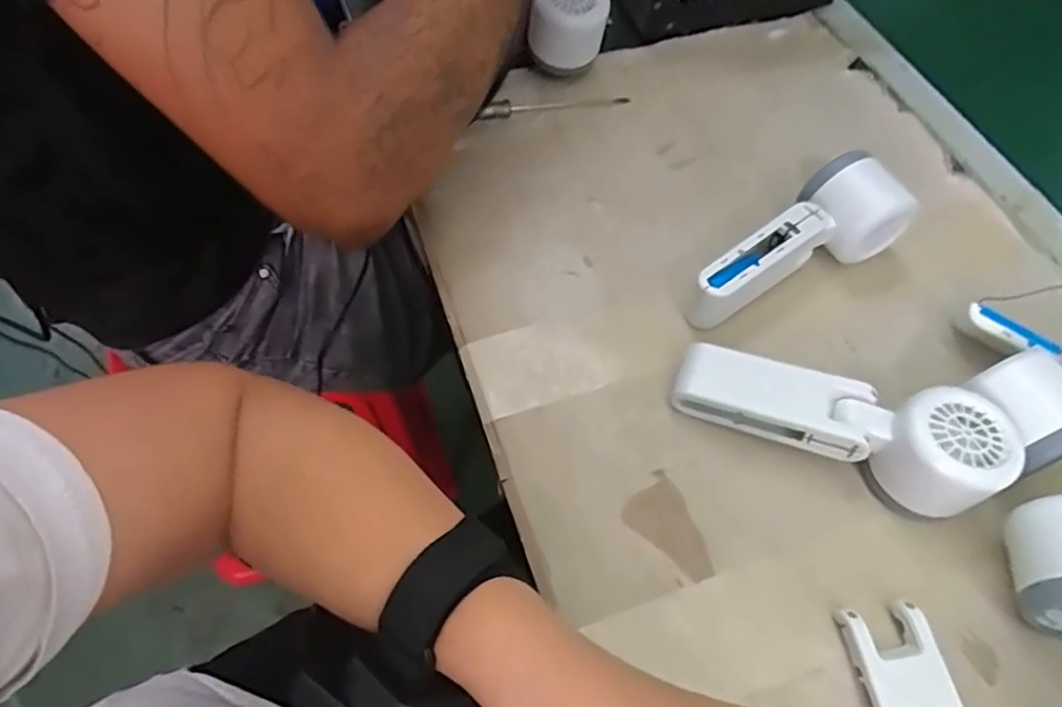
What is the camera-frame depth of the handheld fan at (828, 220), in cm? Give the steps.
Edge pixels: (702, 330), (889, 172)
Actual size across the line of sight ≈ 15.3 cm
Size in pixels = √((889 - 702)² + (330 - 172)²) = 245 px
Focal length ≈ 660 px
Distance from the camera = focal length × actual size / size in pixels = 660 × 15.3 / 245 = 41.2 cm
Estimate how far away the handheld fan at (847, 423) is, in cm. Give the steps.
Edge pixels: (670, 401), (1024, 461)
Actual size across the line of sight ≈ 19.5 cm
Size in pixels = √((1024 - 670)² + (461 - 401)²) = 359 px
Distance from the camera = focal length × actual size / size in pixels = 660 × 19.5 / 359 = 35.8 cm
